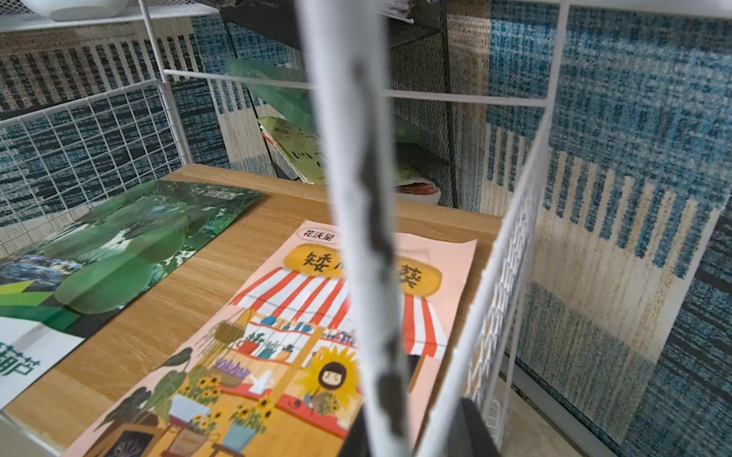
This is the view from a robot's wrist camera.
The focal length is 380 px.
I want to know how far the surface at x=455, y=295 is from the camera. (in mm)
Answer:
187 millimeters.
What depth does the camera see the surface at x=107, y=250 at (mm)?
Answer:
252 millimeters.
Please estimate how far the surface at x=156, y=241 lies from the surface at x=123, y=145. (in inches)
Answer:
18.8 inches.
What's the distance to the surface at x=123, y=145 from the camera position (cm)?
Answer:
64.2 centimeters.
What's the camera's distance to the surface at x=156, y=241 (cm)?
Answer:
25.4 centimeters.
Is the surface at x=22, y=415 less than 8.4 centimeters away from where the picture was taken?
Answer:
No.
